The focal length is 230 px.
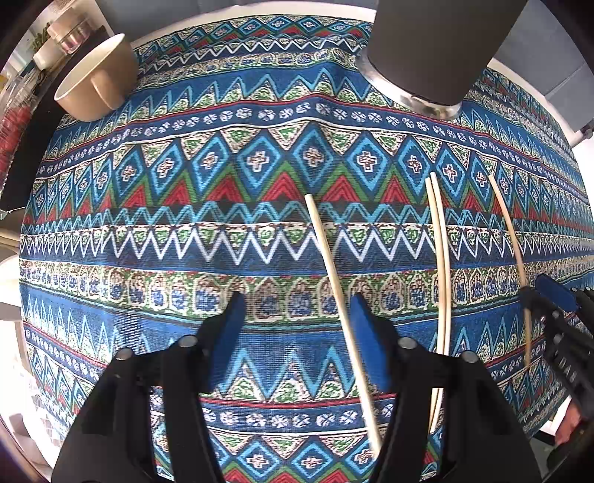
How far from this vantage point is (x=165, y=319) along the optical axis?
0.179m

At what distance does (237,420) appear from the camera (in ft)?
0.534

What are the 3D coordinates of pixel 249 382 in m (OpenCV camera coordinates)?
(-0.040, 0.121, 0.171)

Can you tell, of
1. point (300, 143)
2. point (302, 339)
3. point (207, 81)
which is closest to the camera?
point (302, 339)

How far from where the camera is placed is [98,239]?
0.193m

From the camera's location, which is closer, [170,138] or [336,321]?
[336,321]

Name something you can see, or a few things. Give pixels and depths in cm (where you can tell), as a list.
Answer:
- black cylindrical holder [438,48]
- beige mug [97,78]
- patterned cloth [167,230]: 19.4 cm

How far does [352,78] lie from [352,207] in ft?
0.601

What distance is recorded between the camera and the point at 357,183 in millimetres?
202

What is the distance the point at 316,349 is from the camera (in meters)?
0.177

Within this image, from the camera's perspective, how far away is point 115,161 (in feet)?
0.687

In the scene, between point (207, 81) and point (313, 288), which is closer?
point (313, 288)

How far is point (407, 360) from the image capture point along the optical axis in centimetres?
6.5

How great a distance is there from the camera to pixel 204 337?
0.257ft

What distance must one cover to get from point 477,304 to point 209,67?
45.2cm

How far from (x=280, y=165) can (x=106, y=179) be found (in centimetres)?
22.4

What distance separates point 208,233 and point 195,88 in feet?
0.665

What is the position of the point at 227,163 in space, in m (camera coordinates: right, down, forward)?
(-0.066, -0.077, 0.205)
